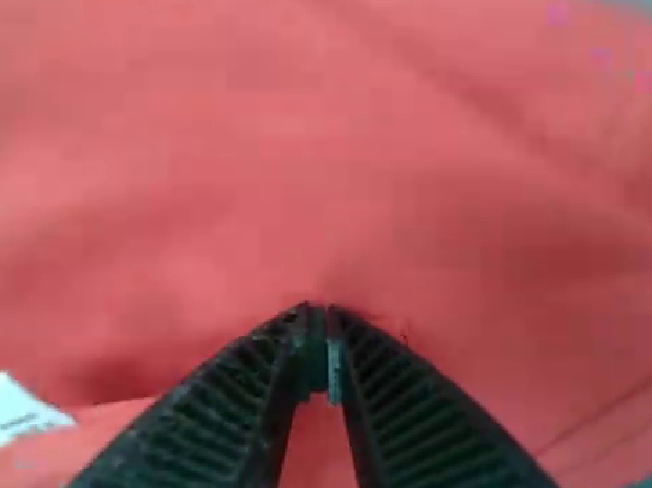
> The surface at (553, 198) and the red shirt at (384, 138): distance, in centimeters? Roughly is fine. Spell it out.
three centimetres
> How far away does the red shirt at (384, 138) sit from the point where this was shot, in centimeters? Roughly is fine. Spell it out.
eleven centimetres
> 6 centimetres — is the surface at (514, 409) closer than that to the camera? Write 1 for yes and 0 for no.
0
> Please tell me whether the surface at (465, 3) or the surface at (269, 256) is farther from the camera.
the surface at (269, 256)
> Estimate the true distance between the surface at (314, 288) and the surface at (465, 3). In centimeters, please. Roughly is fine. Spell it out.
six centimetres
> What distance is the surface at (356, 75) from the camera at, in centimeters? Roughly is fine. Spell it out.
eleven centimetres
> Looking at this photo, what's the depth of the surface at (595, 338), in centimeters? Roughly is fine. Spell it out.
twelve centimetres
